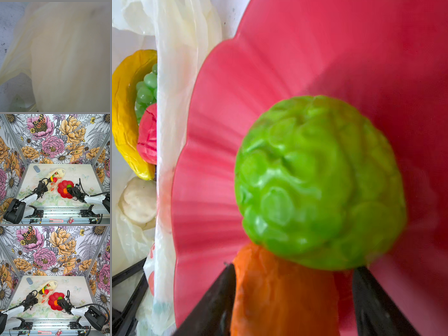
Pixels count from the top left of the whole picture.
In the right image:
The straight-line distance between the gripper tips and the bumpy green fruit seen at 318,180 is 47 millimeters.
